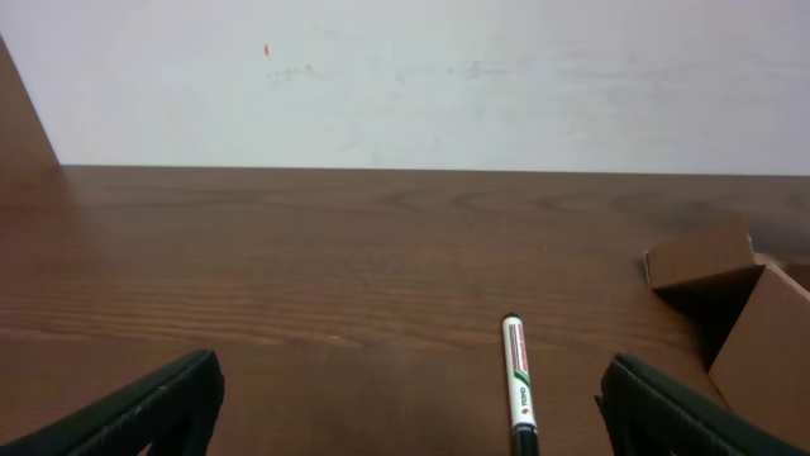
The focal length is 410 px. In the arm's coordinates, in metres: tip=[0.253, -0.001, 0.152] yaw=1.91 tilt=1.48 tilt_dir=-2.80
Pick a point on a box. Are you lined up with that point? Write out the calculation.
Box: pixel (706, 271)
Going straight down, the gripper lands: below the picture
Error right in the picture ≈ 0.221 m
Error up in the picture ≈ 0.180 m
Picture right, in the arm's axes = (cos(yaw), sin(yaw)) = (cos(1.91), sin(1.91)) = (-0.333, 0.943)
Picture up, in the arm's axes = (-sin(yaw), cos(yaw)) = (-0.943, -0.333)
Move = error right × picture right + error up × picture up = 0.221 × (-0.333, 0.943) + 0.180 × (-0.943, -0.333) = (-0.243, 0.148) m
Goal = tip + move = (0.253, -0.001) + (-0.243, 0.148) = (0.010, 0.147) m
Distance to move = √((-0.243)² + 0.148²) = 0.285 m
Lined up (within 0.02 m)? 0.285 ≥ 0.02, so no
